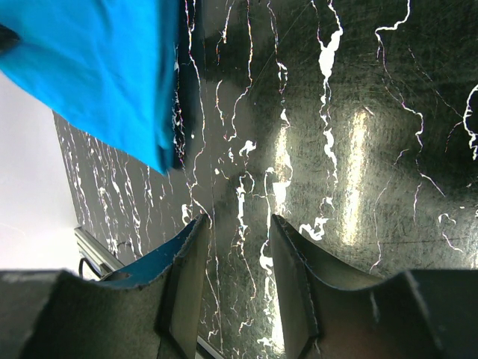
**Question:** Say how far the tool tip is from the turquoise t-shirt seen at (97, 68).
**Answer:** 0.272m

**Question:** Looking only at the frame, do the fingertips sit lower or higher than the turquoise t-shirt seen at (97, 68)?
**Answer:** lower

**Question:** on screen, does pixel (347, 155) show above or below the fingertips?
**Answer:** above

